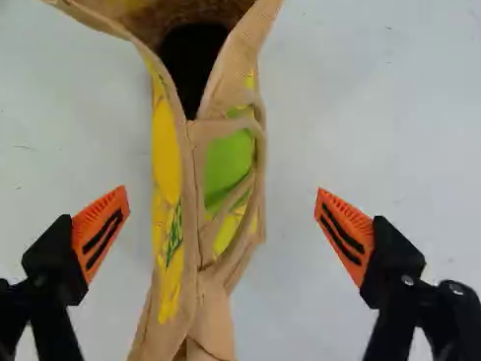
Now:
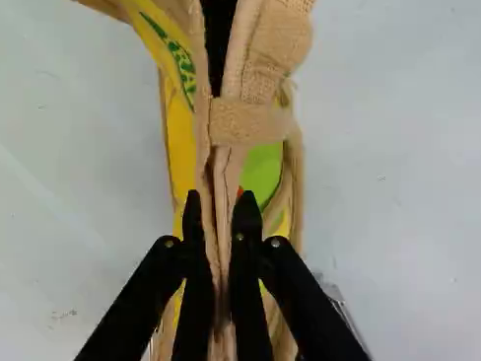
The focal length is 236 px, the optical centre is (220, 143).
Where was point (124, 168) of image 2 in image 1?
[115, 260]
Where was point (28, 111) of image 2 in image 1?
[3, 194]
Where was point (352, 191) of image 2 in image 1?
hidden
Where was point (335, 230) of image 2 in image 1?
hidden
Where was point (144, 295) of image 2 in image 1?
on the gripper
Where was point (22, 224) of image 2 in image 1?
out of view
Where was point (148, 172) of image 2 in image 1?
[144, 264]
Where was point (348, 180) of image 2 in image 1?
hidden
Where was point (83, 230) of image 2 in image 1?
hidden
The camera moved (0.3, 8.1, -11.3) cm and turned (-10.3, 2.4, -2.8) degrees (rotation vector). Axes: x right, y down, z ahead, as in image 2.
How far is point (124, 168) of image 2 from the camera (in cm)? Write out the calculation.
Same point in image 1: (115, 260)
Lens distortion: small
Corrected for the turn = (115, 260) rotated by (10.3, -2.4, 2.8) degrees = (106, 208)
Shift in y = 208 - 168 = 40 px
Pixels from centre = 208 - 143 = 65 px
Depth = (focal length * move down - pixels from centre * move ahead) / shift = (236 * 8.1 - 65 * (-11.3)) / 40 = (1911.6 - (-734.5)) / 40 = 2646.1 / 40 = 66.2 cm
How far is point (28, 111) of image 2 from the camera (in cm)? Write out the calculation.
Same point in image 1: (3, 194)
Lens distortion: small
Corrected for the turn = (3, 194) rotated by (10.3, -2.4, 2.8) degrees = (-13, 141)
Shift in x = -13 - 28 = -41 px
Pixels from centre = -13 - 220 = -233 px
Depth = (focal length * move right - pixels from centre * move ahead) / shift = (236 * 0.3 - (-233) * (-11.3)) / (-41) = (70.8 - 2632.9) / (-41) = -2562.1 / (-41) = 62.5 cm
